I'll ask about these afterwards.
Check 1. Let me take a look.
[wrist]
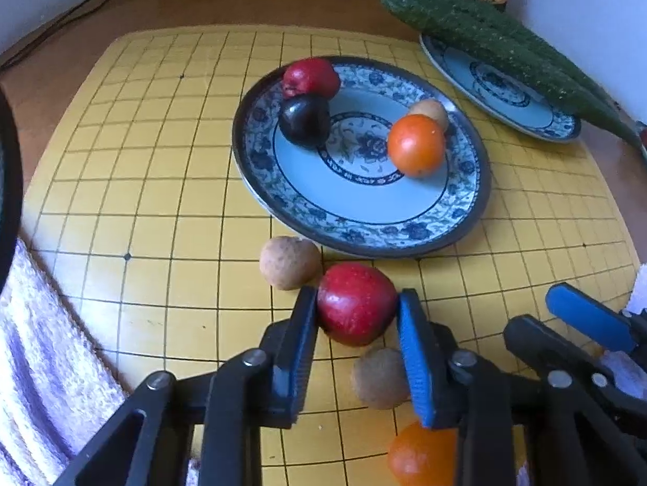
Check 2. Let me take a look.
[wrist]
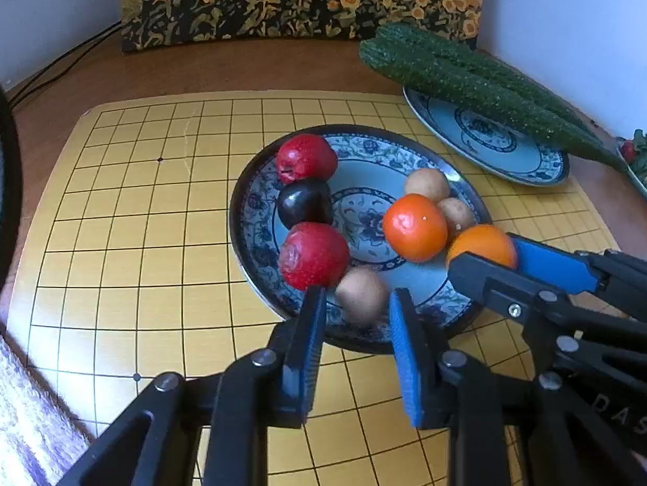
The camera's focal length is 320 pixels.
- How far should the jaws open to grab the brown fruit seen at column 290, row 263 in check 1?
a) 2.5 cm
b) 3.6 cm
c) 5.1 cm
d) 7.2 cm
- a) 2.5 cm
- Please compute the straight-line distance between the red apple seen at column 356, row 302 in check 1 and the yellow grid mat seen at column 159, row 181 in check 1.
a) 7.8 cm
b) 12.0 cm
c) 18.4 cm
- b) 12.0 cm
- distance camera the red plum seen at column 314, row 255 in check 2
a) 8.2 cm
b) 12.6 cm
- b) 12.6 cm
